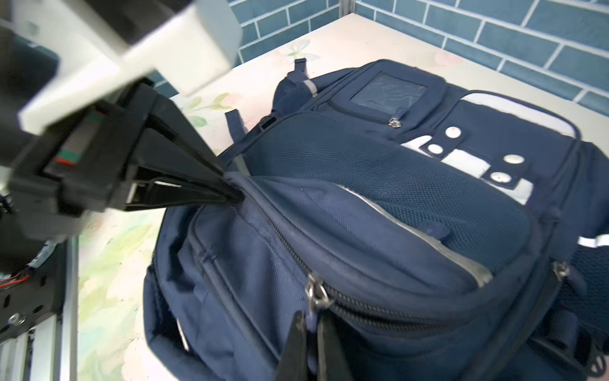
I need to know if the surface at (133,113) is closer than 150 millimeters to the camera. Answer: yes
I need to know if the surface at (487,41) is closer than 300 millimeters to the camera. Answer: no
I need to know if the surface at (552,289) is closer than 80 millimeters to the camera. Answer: no
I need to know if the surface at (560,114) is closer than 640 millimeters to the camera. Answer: yes
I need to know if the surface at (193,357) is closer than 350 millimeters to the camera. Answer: yes
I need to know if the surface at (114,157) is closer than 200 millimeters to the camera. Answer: yes
